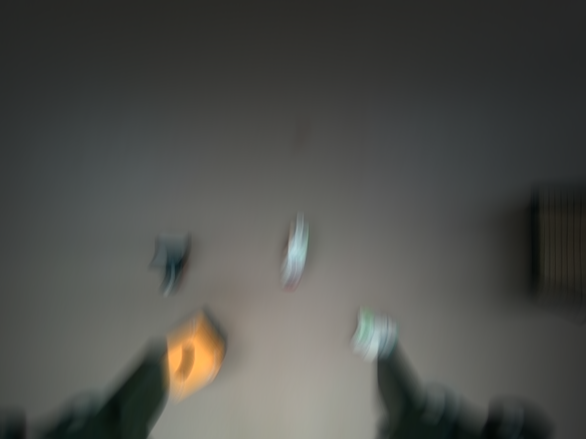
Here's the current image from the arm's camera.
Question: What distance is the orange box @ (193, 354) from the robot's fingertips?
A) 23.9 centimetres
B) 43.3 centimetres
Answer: B) 43.3 centimetres

